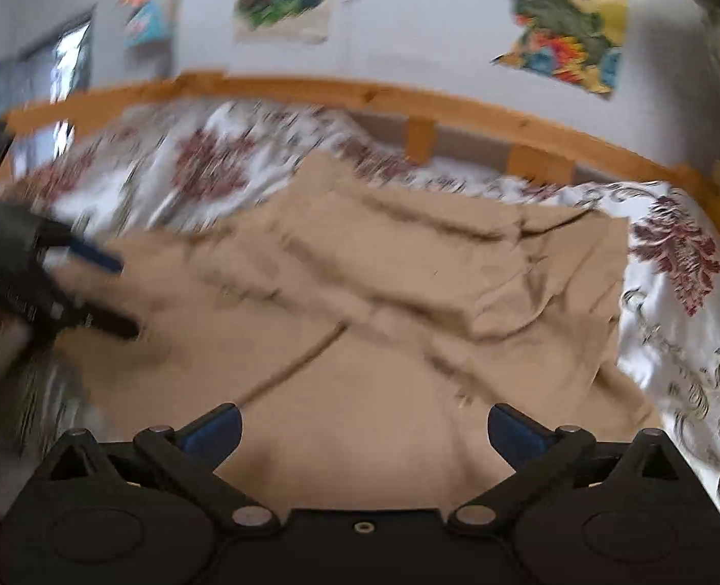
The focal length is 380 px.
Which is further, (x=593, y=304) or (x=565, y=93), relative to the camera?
(x=565, y=93)

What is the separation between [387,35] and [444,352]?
2.180ft

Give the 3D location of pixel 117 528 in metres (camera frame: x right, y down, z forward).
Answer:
(-0.039, 0.037, 0.043)

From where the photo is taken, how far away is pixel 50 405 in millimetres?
220

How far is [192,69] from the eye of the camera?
817 mm

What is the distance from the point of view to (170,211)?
0.466 metres

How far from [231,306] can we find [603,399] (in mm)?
343

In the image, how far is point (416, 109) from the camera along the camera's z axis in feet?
2.097

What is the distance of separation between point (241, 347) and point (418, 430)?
154 mm

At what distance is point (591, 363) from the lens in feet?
0.910

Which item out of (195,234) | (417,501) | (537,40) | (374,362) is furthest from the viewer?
(537,40)

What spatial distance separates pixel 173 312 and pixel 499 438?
0.306 meters

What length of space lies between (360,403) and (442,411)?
0.060m

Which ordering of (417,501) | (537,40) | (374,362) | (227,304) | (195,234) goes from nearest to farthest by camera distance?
(417,501) < (374,362) < (227,304) < (195,234) < (537,40)

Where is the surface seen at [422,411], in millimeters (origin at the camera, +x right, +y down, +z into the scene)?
(45, 85, 261)

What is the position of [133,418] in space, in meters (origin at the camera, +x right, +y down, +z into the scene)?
(-0.159, 0.086, 0.220)

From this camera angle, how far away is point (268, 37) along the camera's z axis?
0.719 meters

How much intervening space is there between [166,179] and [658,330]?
65.8 centimetres

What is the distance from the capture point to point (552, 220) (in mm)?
429

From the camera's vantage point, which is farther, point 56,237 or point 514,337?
point 514,337

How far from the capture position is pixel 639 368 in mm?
269

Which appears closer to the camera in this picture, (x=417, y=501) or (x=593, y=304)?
(x=417, y=501)

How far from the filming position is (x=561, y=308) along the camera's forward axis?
1.114 feet
